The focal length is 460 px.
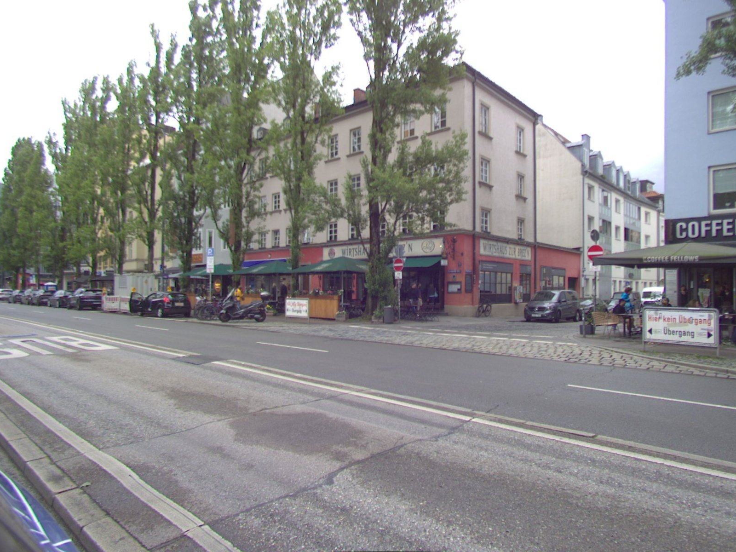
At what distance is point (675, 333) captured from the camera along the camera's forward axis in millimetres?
10014

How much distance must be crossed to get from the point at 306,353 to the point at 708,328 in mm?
8929

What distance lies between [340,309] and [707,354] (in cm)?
1490

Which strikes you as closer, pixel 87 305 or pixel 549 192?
pixel 87 305

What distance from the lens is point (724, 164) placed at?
17.1m

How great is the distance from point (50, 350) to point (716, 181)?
22.4m

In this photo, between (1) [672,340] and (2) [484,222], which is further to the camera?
(2) [484,222]

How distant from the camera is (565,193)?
39.5 m

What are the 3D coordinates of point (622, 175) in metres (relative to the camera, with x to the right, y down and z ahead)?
(27.82, -10.66, 48.89)

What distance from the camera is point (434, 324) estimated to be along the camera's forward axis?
21073mm

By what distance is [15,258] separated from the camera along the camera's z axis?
7717cm

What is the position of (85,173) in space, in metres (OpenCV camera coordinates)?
(-29.34, -10.40, 49.21)

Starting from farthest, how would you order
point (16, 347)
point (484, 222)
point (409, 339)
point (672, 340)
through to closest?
1. point (484, 222)
2. point (409, 339)
3. point (16, 347)
4. point (672, 340)

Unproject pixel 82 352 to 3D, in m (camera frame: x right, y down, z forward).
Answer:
(-6.07, 1.58, 10.08)

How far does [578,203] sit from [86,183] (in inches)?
1919

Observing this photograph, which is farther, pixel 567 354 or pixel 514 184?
pixel 514 184

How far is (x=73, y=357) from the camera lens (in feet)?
30.4

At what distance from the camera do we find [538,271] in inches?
1272

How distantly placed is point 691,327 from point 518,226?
21277mm

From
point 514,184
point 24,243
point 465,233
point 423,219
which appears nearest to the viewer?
point 423,219

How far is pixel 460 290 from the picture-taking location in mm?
25537

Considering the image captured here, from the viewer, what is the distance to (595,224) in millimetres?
41333

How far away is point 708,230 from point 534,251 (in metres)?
14.7
